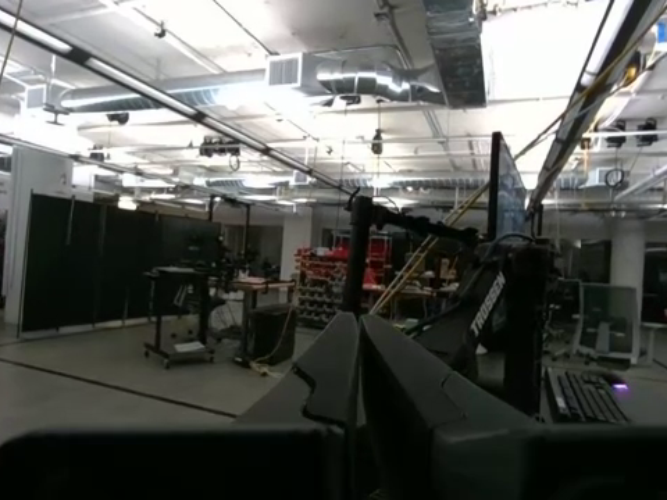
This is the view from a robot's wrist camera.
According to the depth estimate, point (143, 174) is 18.2 feet from the camera.
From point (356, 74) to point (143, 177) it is 10.9 feet.
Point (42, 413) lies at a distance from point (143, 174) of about 10.9 feet.
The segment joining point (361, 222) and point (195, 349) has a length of 13.1 feet.
